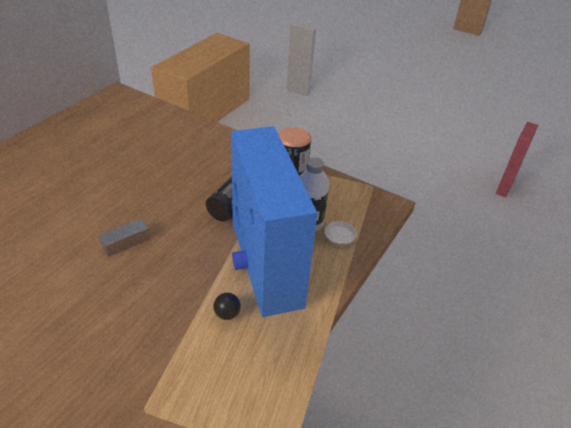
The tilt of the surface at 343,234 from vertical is 90°.
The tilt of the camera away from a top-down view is 48°.
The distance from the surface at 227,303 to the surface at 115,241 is 0.24 metres.
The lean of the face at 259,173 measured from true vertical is 90°.
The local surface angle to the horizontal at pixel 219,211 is 90°.
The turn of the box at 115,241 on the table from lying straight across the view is 37°.
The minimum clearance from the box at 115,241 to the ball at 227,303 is 0.20 metres.
